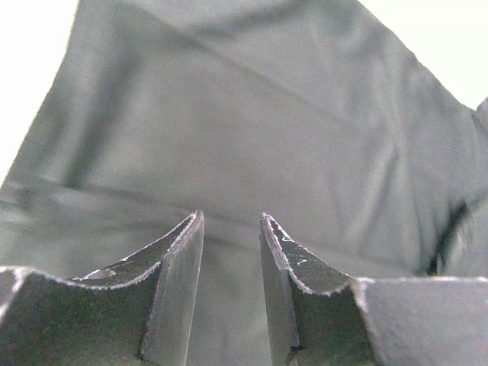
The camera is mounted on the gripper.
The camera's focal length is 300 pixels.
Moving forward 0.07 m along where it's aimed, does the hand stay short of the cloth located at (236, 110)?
Yes

